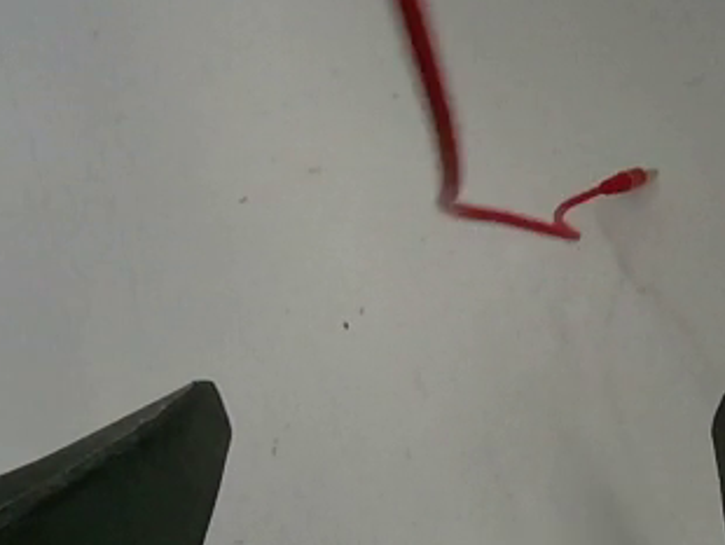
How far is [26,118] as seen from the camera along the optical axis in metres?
0.43

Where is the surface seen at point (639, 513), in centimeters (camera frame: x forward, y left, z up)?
(27.0, -8.5, -7.4)

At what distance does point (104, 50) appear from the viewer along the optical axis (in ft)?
1.44

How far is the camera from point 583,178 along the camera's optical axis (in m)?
0.33

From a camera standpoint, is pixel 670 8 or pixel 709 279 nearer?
pixel 709 279

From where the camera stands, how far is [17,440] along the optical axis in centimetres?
35.4

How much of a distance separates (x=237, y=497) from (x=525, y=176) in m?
0.15

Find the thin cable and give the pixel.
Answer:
(419, 40)

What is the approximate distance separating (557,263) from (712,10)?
12.5cm

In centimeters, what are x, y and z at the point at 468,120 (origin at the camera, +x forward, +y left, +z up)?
(35.9, -4.2, 5.9)

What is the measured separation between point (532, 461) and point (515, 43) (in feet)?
0.57

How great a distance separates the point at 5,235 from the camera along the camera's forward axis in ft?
1.33

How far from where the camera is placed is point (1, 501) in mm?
100

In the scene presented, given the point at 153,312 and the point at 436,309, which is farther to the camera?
the point at 153,312

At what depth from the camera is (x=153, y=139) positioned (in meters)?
0.40

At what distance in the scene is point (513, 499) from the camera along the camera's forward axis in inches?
11.22

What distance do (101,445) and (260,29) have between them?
1.058ft

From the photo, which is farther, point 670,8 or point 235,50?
point 235,50
